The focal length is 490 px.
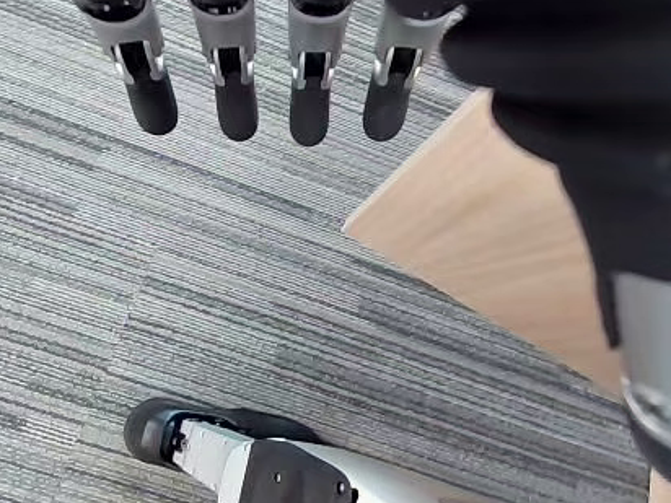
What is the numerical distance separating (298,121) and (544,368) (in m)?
0.52

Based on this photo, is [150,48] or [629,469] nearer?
[150,48]

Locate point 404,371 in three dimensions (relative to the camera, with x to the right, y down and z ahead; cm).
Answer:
(7.4, 12.9, 54.8)

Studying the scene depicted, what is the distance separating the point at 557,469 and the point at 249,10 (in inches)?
23.40

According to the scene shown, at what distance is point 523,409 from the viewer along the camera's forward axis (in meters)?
0.57

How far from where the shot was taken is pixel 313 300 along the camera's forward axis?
21.23 inches

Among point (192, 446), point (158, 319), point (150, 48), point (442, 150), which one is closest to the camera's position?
point (150, 48)

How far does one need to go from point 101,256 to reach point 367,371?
301 mm

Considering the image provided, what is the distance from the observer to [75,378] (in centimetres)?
46.0

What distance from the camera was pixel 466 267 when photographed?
0.44m

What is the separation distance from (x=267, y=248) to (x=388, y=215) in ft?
0.55

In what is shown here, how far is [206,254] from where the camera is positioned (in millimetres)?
519

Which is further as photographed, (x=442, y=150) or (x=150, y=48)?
(x=442, y=150)

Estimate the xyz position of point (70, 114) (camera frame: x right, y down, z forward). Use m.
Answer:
(-0.288, -0.149, 0.512)

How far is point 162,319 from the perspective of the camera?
492mm

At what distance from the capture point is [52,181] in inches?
19.37

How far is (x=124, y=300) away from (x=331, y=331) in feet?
0.71

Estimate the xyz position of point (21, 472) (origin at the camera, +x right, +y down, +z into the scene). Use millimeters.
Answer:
(-279, 197, 432)

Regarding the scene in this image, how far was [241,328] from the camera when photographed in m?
0.51

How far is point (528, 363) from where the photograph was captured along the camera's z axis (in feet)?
1.94

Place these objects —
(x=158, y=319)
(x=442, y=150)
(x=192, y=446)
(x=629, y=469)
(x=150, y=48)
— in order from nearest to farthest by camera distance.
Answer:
(x=150, y=48)
(x=442, y=150)
(x=192, y=446)
(x=158, y=319)
(x=629, y=469)

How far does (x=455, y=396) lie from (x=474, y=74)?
1.793 ft

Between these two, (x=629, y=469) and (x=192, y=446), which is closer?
(x=192, y=446)
